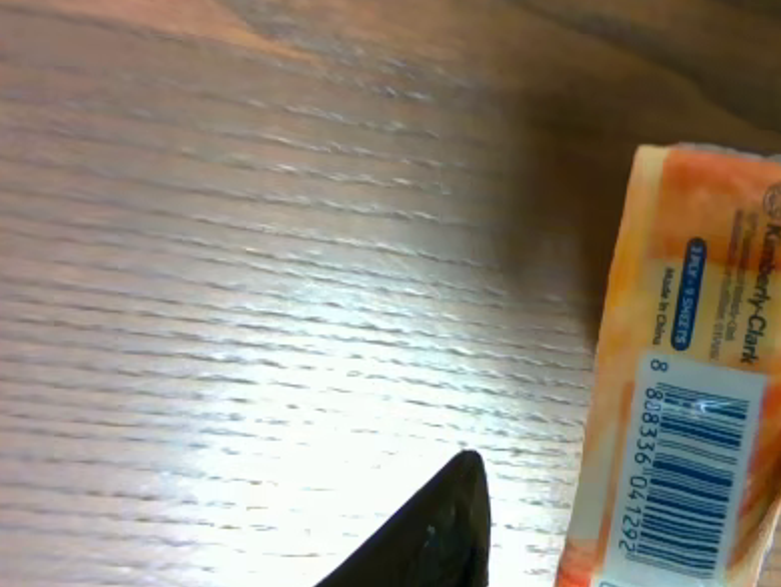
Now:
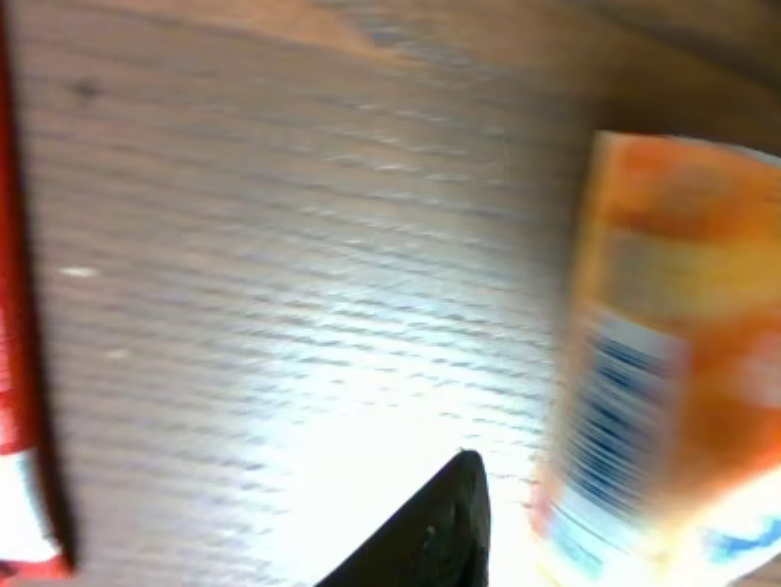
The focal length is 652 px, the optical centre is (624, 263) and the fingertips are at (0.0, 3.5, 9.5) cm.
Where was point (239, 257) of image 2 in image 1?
[119, 269]
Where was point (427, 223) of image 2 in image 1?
[331, 227]
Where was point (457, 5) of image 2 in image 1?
out of view
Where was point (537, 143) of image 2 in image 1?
[448, 139]
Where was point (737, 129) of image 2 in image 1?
[659, 120]
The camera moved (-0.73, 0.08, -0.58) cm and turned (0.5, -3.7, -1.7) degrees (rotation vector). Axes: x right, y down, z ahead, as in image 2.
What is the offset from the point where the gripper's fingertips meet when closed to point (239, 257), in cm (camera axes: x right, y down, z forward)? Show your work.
Match in image 1: (119, 269)
Lens distortion: small
Without the rotation = (119, 269) rotated by (-0.5, 3.7, 1.7) degrees = (183, 261)
Parallax in x = 183 - 239 = -56 px
Pixels from centre = 183 - 624 = -441 px
Depth = (focal length × move right - pixels from centre × move ahead) / parallax = (652 × (-0.73) - (-441) × (-0.58)) / (-56) = (-475.96 - 255.78) / (-56) = -731.74 / (-56) = 13.1 cm
Right of the camera = (x - centre x) × depth / focal length = (239 - 624) × 13.1 / 652 = -7.7 cm
Down from the camera = (y - centre y) × depth / focal length = (257 - 263) × 13.1 / 652 = -0.1 cm
Offset = (right, down, depth) - fingertips = (-7.7, -0.1, 13.1) - (0.0, 3.5, 9.5) = (-7.7, -3.6, 3.6) cm
Would the fingertips close on that exact spot? no
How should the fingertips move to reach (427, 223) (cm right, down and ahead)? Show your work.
Match in image 1: (331, 227)
Lens distortion: small
Without the rotation = (331, 227) rotated by (-0.5, 3.7, 1.7) degrees = (381, 226)
Parallax in x = 381 - 427 = -46 px
Pixels from centre = 381 - 624 = -243 px
Depth = (focal length × move right - pixels from centre × move ahead) / parallax = (652 × (-0.73) - (-243) × (-0.58)) / (-46) = (-475.96 - 140.94) / (-46) = -616.9 / (-46) = 13.4 cm
Right of the camera = (x - centre x) × depth / focal length = (427 - 624) × 13.4 / 652 = -4.0 cm
Down from the camera = (y - centre y) × depth / focal length = (223 - 263) × 13.4 / 652 = -0.8 cm
Offset = (right, down, depth) - fingertips = (-4.0, -0.8, 13.4) - (0.0, 3.5, 9.5) = (-4.0, -4.3, 3.9) cm
Would the fingertips close on that exact spot? no
